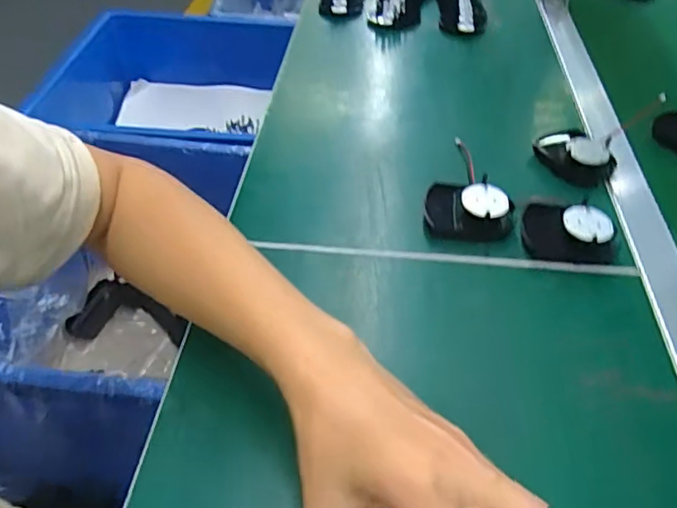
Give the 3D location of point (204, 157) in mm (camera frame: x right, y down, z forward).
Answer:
(-204, -150, 871)

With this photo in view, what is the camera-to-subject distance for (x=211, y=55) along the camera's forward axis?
47.59 inches

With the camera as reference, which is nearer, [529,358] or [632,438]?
[632,438]

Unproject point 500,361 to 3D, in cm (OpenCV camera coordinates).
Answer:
(11.5, 7.5, 40.7)

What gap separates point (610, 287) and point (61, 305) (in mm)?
758

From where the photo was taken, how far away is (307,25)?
2.667 ft

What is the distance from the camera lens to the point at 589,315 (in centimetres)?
43.7

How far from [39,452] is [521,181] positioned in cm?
62.1

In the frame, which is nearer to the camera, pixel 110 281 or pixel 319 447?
pixel 319 447

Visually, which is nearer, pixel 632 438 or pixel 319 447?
pixel 319 447

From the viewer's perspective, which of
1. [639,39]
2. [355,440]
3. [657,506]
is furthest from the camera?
[639,39]

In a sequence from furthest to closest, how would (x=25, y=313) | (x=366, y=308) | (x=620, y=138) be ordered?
(x=25, y=313)
(x=620, y=138)
(x=366, y=308)

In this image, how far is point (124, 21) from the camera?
116.5 centimetres

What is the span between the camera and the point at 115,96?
125.6 cm

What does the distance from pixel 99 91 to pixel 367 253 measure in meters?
0.989

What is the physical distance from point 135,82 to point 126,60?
0.175 ft

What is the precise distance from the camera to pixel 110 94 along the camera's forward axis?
1.247 meters

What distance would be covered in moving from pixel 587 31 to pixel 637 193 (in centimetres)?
58.3

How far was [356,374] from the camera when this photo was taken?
31.3cm

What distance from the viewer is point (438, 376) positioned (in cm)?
40.7

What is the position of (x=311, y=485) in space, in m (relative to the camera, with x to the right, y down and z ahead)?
(-0.013, 0.114, 0.292)

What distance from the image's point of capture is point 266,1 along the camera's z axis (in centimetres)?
160.7

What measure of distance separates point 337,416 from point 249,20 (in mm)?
1059
